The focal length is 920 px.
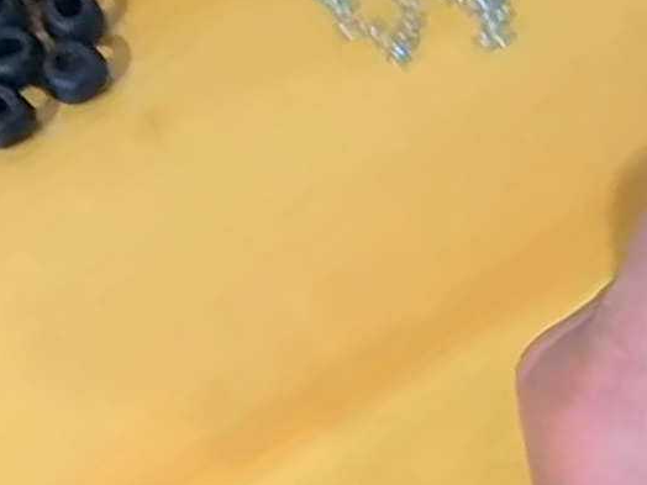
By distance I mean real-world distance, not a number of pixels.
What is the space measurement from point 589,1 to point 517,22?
0.90 inches

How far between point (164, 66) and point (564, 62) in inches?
4.54

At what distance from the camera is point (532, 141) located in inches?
10.00

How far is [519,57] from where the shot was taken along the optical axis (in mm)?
261

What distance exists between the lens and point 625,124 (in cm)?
25.3

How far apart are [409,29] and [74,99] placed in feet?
0.32

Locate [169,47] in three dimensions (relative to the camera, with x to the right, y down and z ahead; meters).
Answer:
(-0.045, -0.057, 0.266)

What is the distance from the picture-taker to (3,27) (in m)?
0.25

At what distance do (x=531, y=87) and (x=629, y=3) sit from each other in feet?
0.14

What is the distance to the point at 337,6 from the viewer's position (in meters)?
0.27

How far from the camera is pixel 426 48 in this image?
26.3 centimetres

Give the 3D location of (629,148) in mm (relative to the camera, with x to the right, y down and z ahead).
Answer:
(85, -26, 252)

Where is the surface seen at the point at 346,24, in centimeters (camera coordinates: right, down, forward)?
(0.7, -6.4, 26.4)

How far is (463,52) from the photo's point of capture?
0.26m

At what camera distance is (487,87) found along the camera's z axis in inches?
10.22

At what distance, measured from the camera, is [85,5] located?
261 millimetres

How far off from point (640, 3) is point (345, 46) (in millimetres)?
89
